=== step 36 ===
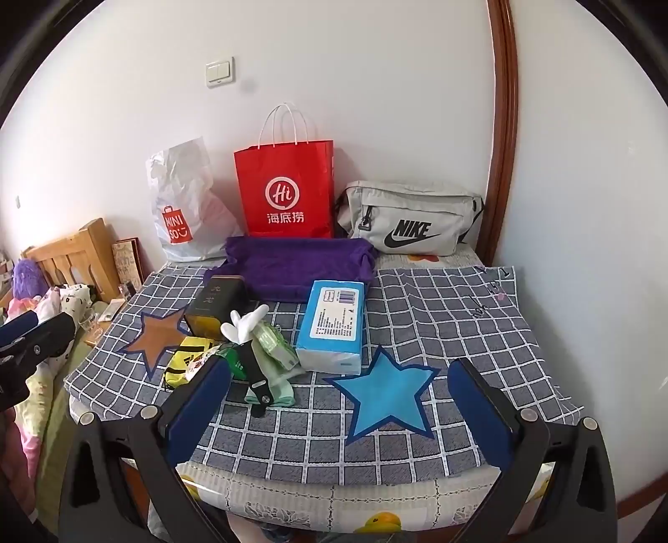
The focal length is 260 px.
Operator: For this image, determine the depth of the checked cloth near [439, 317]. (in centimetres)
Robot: 44.9 cm
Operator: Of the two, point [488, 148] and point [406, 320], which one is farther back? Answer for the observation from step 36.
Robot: point [488, 148]
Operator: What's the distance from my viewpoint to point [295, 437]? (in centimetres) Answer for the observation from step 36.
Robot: 28.4 cm
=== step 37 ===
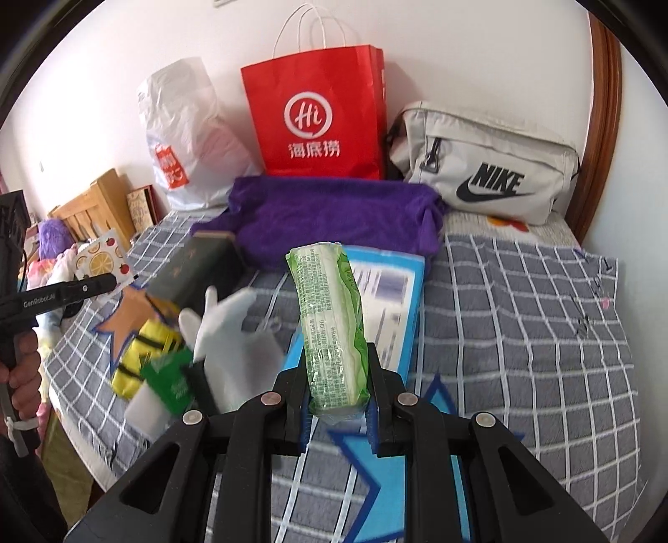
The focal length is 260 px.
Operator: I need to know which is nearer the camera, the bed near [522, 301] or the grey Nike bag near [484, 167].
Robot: the bed
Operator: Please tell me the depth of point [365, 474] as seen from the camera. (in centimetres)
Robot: 16.1 cm
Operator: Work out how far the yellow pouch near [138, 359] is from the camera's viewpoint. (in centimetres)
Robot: 22.7 cm
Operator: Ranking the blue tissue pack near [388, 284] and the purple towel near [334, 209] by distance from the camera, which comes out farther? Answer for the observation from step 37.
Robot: the purple towel
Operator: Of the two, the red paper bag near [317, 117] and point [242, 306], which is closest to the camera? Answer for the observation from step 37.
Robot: point [242, 306]
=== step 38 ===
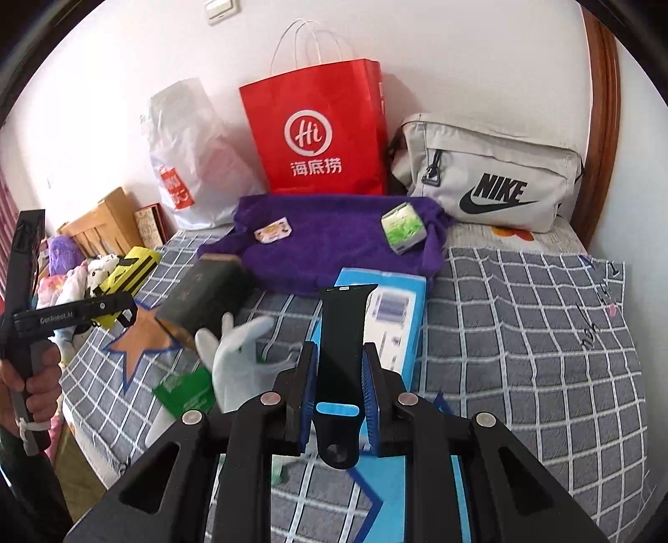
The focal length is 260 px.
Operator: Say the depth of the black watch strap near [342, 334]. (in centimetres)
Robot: 12.1 cm
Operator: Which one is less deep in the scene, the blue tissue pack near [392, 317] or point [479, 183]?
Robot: the blue tissue pack near [392, 317]
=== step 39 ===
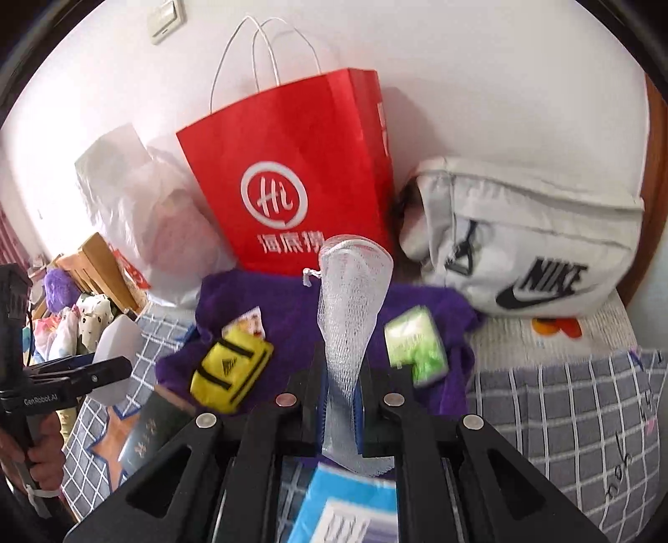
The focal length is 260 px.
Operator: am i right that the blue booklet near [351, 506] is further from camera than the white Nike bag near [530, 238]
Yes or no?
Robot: no
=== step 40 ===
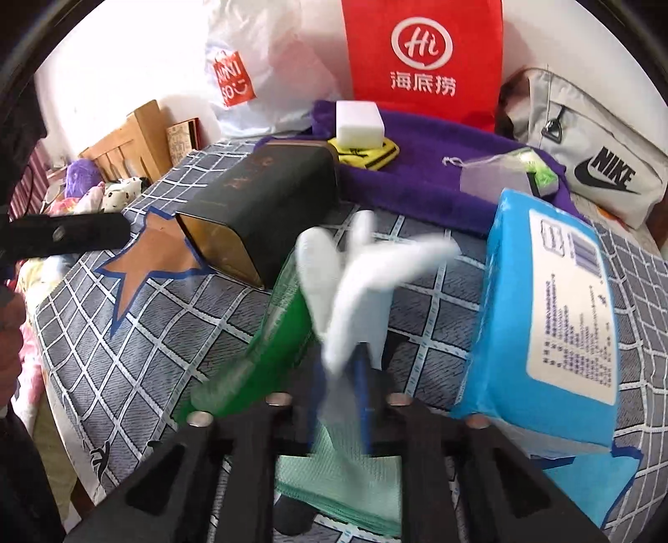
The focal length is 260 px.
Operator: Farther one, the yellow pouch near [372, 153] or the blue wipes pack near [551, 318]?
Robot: the yellow pouch
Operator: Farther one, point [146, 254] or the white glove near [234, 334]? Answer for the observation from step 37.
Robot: point [146, 254]
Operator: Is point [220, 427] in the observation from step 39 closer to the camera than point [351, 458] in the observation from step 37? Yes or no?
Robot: yes
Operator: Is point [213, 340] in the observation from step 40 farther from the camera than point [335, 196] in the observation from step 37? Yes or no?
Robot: no
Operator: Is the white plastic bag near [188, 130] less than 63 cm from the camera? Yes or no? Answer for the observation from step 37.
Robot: yes
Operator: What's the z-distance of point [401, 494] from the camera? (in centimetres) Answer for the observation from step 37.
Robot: 14.6 cm
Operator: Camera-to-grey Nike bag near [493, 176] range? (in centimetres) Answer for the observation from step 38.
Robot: 32.3 cm
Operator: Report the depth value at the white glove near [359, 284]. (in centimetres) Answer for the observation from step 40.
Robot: 10.2 cm
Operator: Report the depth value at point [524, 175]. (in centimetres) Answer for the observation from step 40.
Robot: 20.8 cm
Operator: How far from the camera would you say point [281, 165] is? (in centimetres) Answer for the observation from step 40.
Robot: 17.2 cm
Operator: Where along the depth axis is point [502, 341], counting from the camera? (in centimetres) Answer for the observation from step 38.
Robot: 22.8 cm
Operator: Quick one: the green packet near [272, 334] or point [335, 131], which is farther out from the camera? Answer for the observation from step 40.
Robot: point [335, 131]
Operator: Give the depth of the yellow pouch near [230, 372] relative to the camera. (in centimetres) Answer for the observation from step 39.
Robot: 26.5 cm
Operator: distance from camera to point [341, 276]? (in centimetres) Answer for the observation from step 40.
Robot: 10.8 cm
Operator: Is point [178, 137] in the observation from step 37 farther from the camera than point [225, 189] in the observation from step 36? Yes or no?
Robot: no
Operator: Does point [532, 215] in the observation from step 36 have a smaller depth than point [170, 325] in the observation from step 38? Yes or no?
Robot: no
